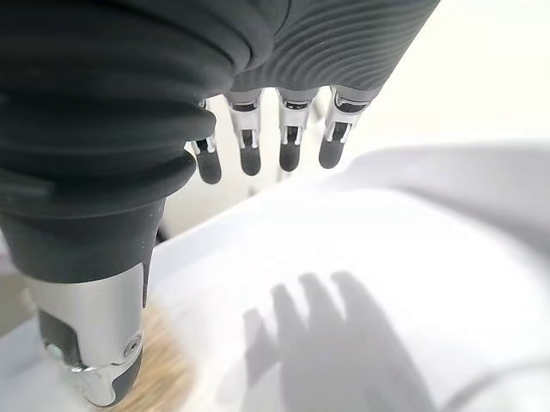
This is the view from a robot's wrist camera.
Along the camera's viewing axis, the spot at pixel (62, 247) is 2.2 in out.
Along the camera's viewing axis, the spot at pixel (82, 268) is 2.3 in out.
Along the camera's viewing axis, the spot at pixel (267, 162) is 22.8 in out.
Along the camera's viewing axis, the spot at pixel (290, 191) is 15.6 in out.
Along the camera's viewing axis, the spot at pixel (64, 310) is 2.5 in out.
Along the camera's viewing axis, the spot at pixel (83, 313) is 2.6 in out.
